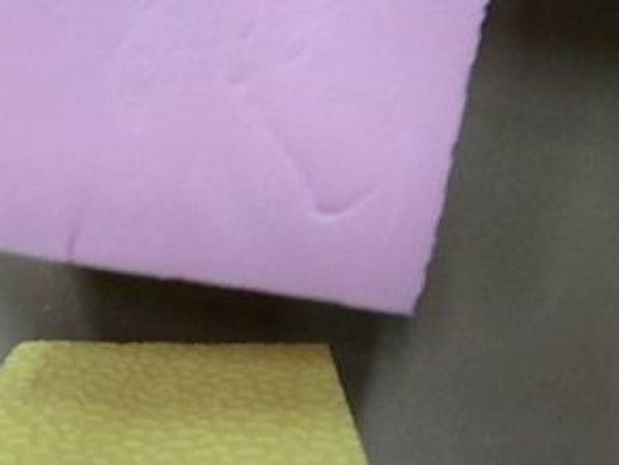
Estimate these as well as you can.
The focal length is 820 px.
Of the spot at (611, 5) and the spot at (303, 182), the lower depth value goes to the spot at (303, 182).
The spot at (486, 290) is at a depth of 17.6 centimetres.
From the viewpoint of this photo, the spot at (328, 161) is 10.8 centimetres away.
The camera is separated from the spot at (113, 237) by 10.6 centimetres.
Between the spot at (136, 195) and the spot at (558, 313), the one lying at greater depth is the spot at (558, 313).
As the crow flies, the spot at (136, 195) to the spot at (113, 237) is 0.6 centimetres.
